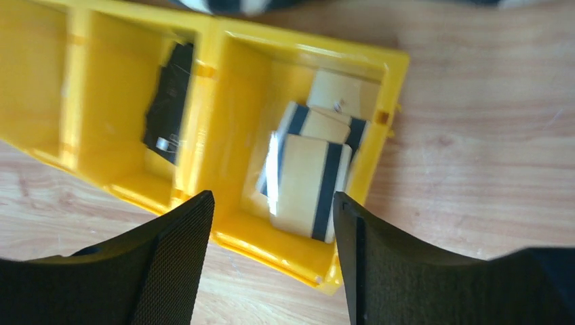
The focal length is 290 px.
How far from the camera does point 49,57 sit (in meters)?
0.306

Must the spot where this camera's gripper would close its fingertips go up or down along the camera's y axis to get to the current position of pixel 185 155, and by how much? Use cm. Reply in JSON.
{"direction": "up", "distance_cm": 2.3}

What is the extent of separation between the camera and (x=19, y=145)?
1.015ft

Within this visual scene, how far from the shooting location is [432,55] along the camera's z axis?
0.684ft

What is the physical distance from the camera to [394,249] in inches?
3.02

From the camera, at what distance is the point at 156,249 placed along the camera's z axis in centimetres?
8.4

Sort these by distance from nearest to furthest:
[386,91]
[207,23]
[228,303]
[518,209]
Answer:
[386,91] → [207,23] → [518,209] → [228,303]

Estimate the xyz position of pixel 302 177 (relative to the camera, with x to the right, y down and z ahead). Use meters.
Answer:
(0.014, 0.014, 0.244)

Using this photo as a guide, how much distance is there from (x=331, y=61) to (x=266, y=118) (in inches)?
3.59

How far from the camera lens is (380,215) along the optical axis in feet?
0.780

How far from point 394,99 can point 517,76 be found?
11.0 centimetres

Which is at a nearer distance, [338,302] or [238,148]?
[238,148]

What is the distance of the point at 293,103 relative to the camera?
0.239m

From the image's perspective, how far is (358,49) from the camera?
155mm

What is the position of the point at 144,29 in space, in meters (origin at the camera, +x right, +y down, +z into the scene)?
(-0.124, -0.116, 0.256)

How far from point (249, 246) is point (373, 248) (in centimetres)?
16.6

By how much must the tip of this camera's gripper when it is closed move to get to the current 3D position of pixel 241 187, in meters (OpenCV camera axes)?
(-0.034, 0.005, 0.119)

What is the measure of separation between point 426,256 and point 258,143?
205mm

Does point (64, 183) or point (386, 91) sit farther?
point (64, 183)

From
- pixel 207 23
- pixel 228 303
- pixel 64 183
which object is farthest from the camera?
pixel 64 183

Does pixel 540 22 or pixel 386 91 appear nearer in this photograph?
pixel 386 91

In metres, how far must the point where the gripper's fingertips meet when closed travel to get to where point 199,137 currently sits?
0.079

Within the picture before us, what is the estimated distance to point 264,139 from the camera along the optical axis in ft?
0.853

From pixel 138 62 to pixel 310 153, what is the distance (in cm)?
17.8

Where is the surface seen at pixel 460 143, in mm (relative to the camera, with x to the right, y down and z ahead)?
(128, -12, 211)

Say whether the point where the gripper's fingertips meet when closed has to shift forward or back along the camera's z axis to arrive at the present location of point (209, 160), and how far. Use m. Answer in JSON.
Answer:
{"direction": "forward", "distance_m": 0.060}

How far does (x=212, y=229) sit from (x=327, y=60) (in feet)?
0.526
